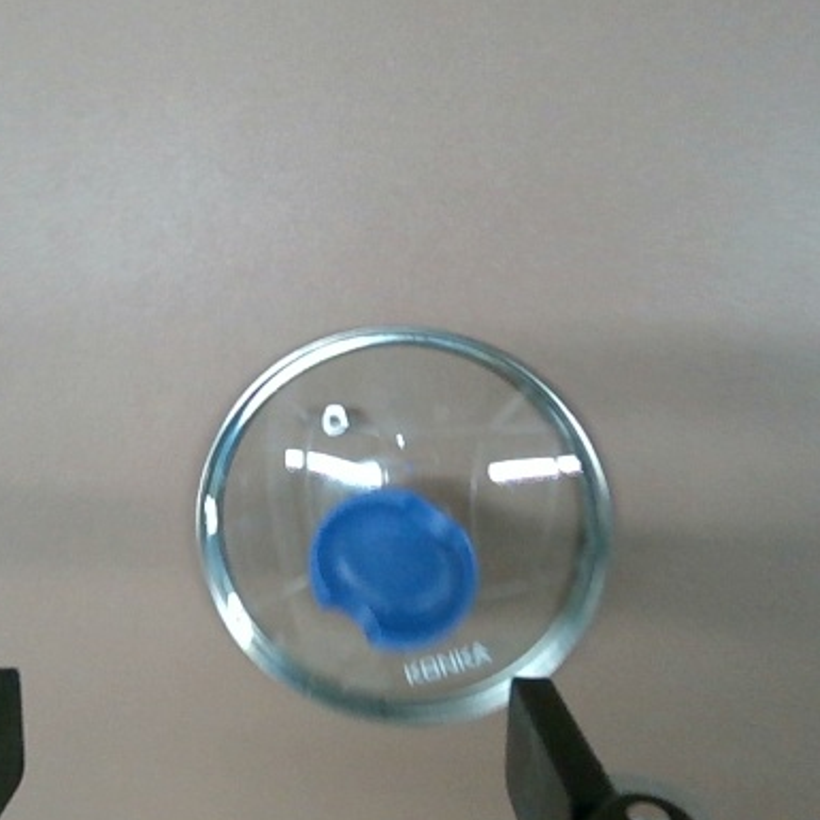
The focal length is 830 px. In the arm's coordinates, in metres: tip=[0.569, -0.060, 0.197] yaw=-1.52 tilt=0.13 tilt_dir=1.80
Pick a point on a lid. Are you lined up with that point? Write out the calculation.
Lid: at (405, 520)
Spot straight below the gripper: (342, 533)
Gap right in the image ≈ 0.023 m
Gap up in the image ≈ 0.005 m
Image right, in the arm's axes = (cos(yaw), sin(yaw)) = (cos(-1.52), sin(-1.52)) = (0.051, -0.999)
Image up, in the arm's axes = (-sin(yaw), cos(yaw)) = (0.999, 0.051)
Move = gap right * image right + gap up * image up = 0.023 * (0.051, -0.999) + 0.005 * (0.999, 0.051) = (0.006, -0.023) m
New position = tip + move = (0.569, -0.060) + (0.006, -0.023) = (0.575, -0.083) m
Distance to move = sqrt(0.006^2 + (-0.023)^2) = 0.024 m
Lined up (within 0.02 m)? 0.024 >= 0.02, so no
